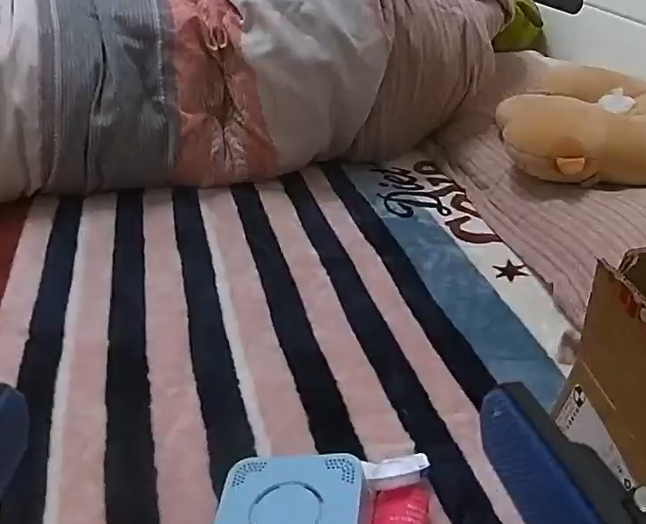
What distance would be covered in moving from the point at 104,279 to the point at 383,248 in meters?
0.288

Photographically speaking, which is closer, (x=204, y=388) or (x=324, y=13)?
(x=204, y=388)

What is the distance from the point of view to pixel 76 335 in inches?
15.93

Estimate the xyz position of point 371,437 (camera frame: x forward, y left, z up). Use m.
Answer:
(0.361, -0.036, -0.122)

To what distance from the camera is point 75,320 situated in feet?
1.376

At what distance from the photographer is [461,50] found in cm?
63.6

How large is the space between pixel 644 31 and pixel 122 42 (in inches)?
33.97

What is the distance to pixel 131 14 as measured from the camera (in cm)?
52.4

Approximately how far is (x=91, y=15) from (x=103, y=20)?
0.75 inches

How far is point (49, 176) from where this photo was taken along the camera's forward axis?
0.535 meters

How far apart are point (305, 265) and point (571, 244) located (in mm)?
273

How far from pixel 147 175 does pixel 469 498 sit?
478 millimetres

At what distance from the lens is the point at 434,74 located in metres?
0.642

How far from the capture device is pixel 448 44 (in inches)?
24.59

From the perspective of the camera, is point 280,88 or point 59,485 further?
point 280,88

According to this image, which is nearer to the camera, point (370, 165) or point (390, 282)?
point (390, 282)

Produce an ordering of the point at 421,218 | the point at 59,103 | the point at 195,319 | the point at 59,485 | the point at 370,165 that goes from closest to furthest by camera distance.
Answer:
the point at 59,485
the point at 195,319
the point at 59,103
the point at 421,218
the point at 370,165

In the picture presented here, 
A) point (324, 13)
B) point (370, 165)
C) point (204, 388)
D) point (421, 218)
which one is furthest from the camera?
point (370, 165)

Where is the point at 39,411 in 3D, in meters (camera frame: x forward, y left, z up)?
(0.331, 0.196, -0.109)

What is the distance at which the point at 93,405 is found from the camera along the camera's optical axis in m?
0.347

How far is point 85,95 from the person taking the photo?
1.653 feet

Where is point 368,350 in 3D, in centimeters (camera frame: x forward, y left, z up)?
(43.9, -3.8, -7.2)

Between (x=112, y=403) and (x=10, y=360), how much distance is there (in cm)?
9.9
